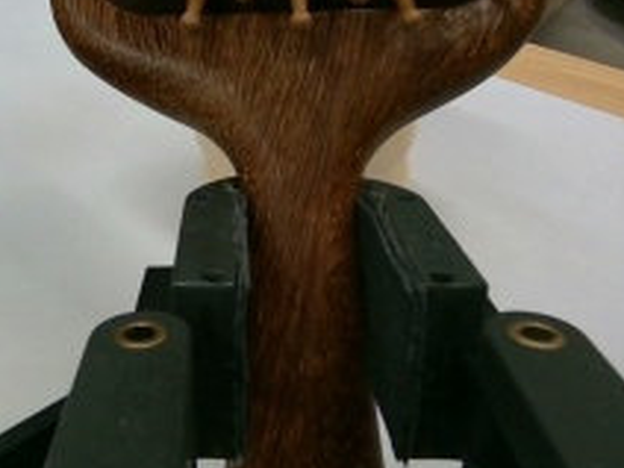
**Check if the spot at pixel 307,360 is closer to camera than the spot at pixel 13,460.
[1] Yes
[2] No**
2

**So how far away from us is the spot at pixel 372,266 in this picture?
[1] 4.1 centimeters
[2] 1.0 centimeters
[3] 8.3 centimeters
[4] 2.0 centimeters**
3

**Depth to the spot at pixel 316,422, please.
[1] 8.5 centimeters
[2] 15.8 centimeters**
1

